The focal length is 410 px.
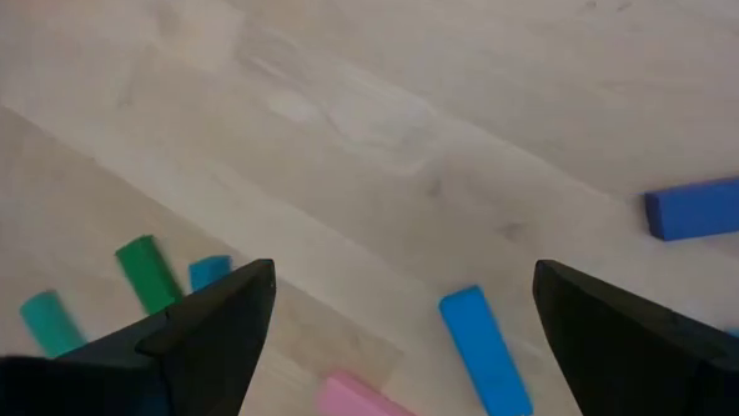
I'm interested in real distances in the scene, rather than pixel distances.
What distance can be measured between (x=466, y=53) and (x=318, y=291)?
168 mm

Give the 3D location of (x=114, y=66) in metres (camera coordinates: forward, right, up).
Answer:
(0.277, -0.177, 0.098)

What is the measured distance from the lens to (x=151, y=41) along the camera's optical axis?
0.268 meters

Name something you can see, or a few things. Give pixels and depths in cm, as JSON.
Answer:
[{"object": "blue bar", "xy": [483, 354], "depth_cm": 22.6}]

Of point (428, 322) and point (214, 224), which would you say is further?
point (214, 224)

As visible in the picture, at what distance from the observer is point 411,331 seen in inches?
9.86

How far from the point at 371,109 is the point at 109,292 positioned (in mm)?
238

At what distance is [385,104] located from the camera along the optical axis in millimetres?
238

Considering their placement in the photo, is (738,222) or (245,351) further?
(738,222)

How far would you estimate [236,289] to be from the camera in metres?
0.084

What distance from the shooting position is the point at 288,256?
26.3 cm

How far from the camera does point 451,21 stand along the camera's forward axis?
22.4 cm

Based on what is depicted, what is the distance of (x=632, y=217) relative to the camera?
0.215 m

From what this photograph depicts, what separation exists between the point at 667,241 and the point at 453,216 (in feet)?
0.348

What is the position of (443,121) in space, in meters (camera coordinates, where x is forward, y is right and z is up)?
(0.232, 0.042, 0.049)

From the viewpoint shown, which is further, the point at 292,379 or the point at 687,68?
the point at 292,379

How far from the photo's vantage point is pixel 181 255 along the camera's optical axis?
282 millimetres
